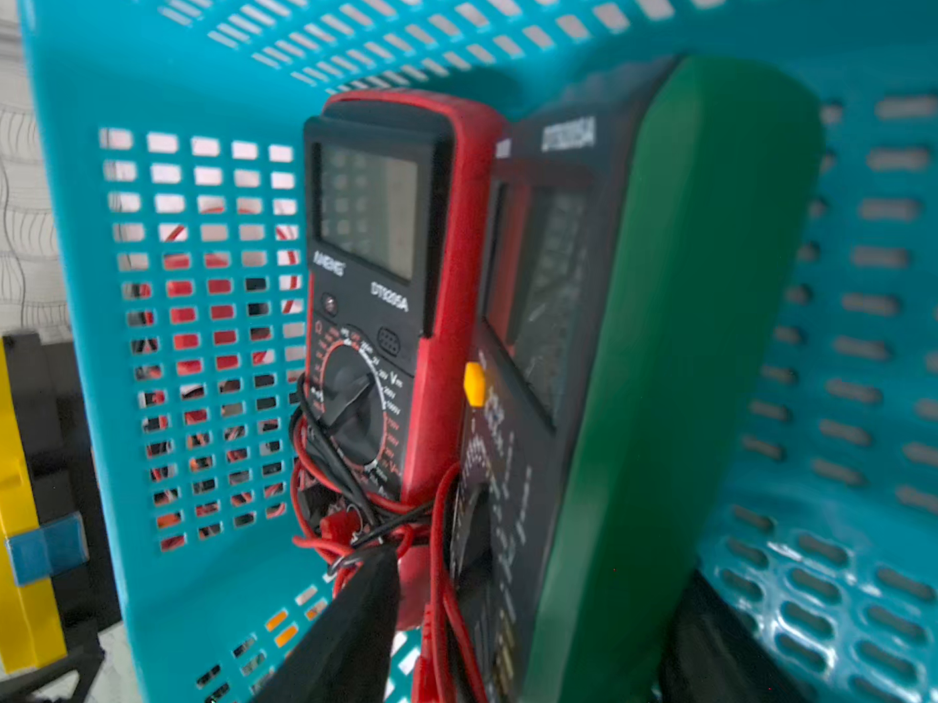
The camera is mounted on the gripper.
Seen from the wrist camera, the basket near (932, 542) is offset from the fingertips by 8.6 centimeters to the right.
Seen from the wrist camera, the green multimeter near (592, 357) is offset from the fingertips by 1.0 centimeters to the right.
